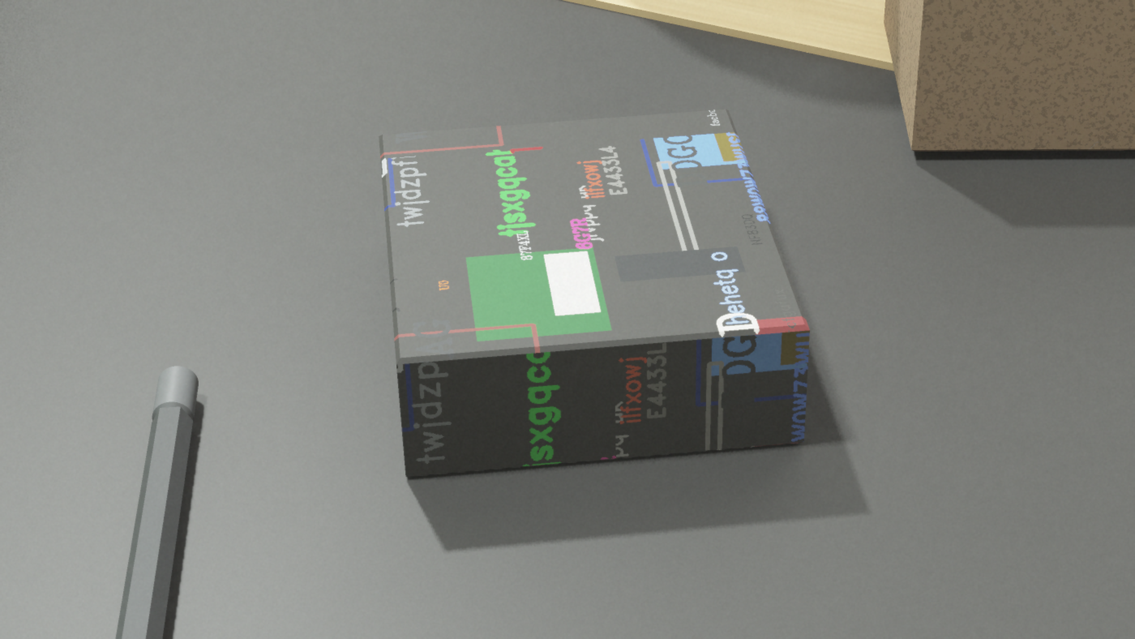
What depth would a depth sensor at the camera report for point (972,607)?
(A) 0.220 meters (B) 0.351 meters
(B) 0.351 meters
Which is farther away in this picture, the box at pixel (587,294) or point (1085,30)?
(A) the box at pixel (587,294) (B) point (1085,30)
(B) point (1085,30)
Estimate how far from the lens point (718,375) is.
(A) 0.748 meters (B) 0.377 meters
(B) 0.377 meters
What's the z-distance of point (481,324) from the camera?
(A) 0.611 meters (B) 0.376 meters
(B) 0.376 meters
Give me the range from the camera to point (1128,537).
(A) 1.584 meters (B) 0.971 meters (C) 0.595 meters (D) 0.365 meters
(D) 0.365 meters
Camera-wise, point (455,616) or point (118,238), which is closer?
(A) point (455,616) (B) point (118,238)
(A) point (455,616)
